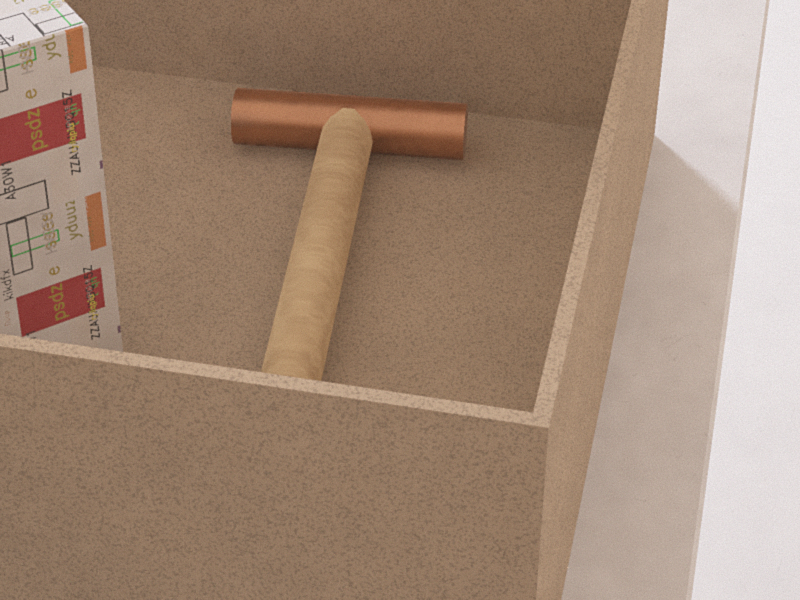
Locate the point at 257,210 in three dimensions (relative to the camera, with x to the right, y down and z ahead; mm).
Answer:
(-65, -41, 915)

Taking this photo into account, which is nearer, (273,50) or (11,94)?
(11,94)

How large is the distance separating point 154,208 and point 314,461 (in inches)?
13.85

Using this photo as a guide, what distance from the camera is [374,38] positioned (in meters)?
0.962

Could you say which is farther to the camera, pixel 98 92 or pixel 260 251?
pixel 98 92

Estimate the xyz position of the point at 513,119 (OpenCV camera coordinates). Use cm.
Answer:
(5.6, -8.8, 97.4)

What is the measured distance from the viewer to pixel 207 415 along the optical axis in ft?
1.917

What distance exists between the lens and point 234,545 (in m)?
0.617

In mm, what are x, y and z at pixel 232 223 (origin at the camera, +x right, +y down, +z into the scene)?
(-76, -35, 907)

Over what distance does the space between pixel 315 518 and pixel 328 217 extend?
0.286 m

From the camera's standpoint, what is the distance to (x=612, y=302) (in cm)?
80.1

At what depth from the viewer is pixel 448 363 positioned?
0.833m

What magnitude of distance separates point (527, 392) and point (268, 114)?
20.6cm

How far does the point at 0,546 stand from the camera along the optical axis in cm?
64.1

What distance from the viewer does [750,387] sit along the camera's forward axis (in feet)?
5.912

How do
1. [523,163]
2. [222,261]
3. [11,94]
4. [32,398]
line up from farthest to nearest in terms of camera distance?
[523,163] → [222,261] → [11,94] → [32,398]

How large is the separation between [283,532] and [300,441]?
0.131ft

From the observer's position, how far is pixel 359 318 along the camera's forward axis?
85.6cm

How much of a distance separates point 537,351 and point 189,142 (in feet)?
0.722

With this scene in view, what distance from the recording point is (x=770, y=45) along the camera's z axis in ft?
7.382

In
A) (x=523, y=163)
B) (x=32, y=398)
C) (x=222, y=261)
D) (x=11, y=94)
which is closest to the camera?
(x=32, y=398)

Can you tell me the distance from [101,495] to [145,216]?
12.27 inches

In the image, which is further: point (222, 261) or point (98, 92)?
point (98, 92)
